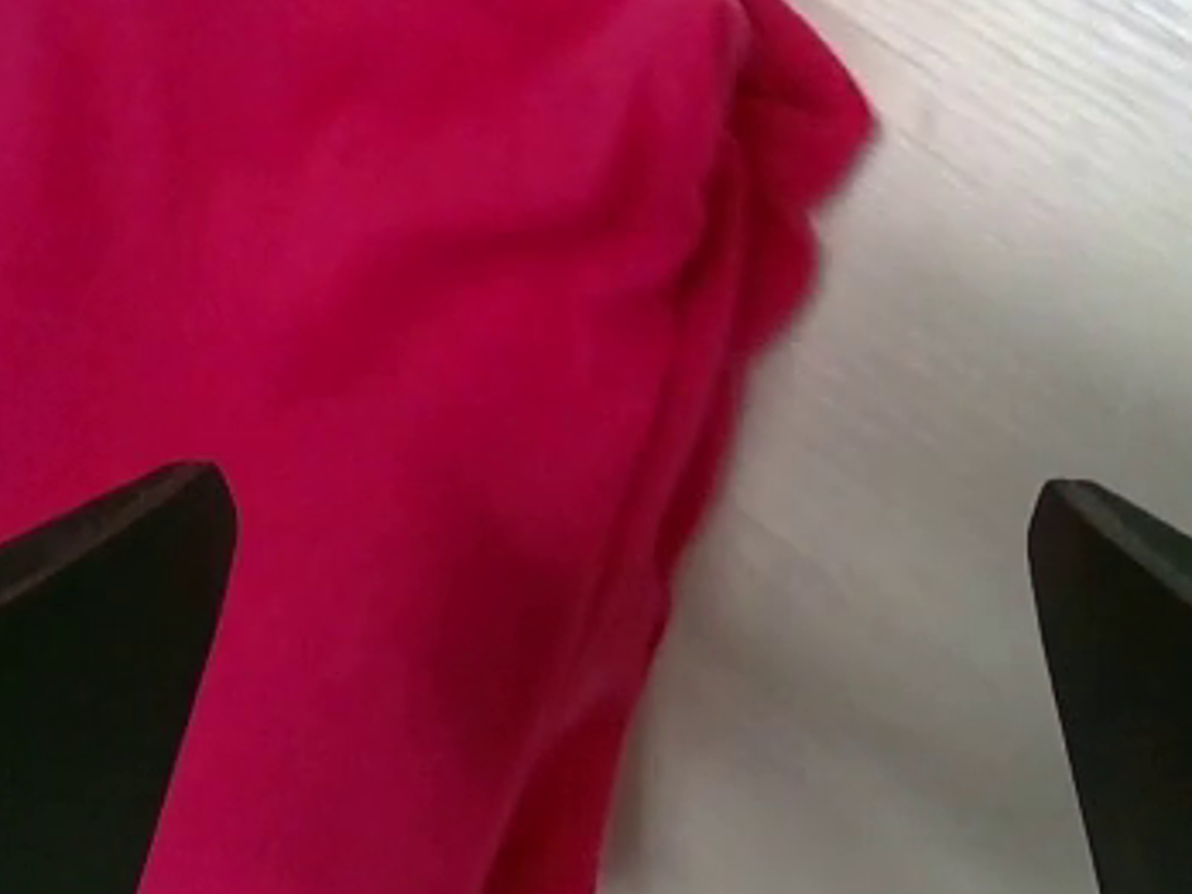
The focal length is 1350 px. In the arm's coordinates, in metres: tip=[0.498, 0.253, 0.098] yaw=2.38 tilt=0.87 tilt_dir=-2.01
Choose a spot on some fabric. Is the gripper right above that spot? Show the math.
Fabric: at (183, 111)
Spot straight below the gripper: (813, 431)
Error right in the image ≈ -0.109 m
Error up in the image ≈ 0.054 m
Image right, in the arm's axes = (cos(yaw), sin(yaw)) = (cos(2.38), sin(2.38)) = (-0.724, 0.690)
Image up, in the arm's axes = (-sin(yaw), cos(yaw)) = (-0.690, -0.724)
Move = error right × image right + error up × image up = -0.109 × (-0.724, 0.690) + 0.054 × (-0.690, -0.724) = (0.042, -0.114) m
Goal = tip + move = (0.498, 0.253) + (0.042, -0.114) = (0.540, 0.139) m
Distance to move = √(0.042² + (-0.114)²) = 0.121 m
Lined up (within 0.02 m)? 0.121 ≥ 0.02, so no
